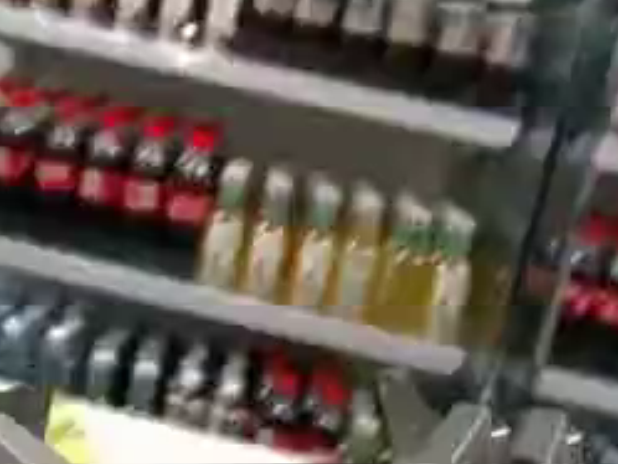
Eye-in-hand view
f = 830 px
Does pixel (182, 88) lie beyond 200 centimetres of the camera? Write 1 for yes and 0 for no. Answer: 0
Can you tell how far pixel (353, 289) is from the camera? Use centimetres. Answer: Around 121 centimetres.
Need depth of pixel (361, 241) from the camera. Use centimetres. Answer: Looks like 121 centimetres.
